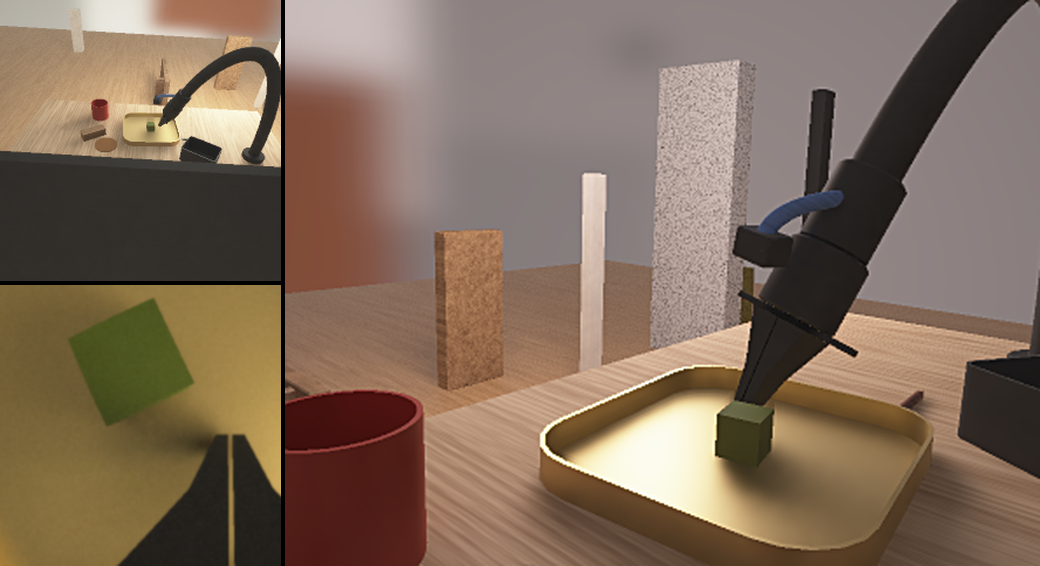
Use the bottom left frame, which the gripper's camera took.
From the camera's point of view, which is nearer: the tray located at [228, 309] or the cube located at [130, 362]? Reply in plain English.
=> Looking at the tray located at [228, 309] and the cube located at [130, 362], what sits nearer the lens is the cube.
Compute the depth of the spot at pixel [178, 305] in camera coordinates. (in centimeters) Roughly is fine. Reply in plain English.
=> The z-distance from the camera to the spot at pixel [178, 305] is 14 centimeters.
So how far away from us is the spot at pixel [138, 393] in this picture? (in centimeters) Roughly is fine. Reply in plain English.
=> Measured from the camera, the spot at pixel [138, 393] is 11 centimeters away.
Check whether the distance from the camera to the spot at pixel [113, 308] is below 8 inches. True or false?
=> True.
